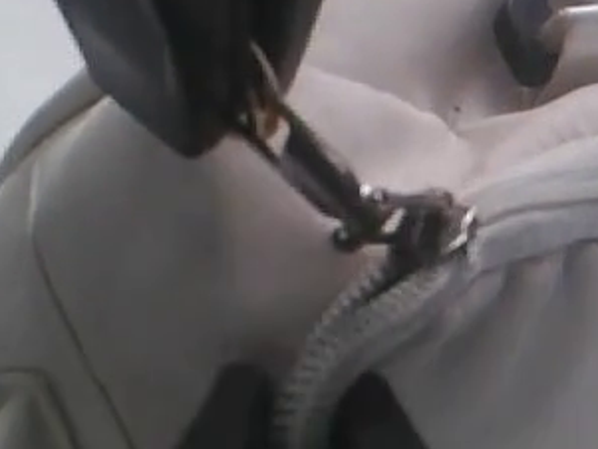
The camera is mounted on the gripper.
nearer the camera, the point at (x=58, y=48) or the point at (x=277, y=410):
the point at (x=277, y=410)
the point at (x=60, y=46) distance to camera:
36.8 centimetres
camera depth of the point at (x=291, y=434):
10.5 centimetres
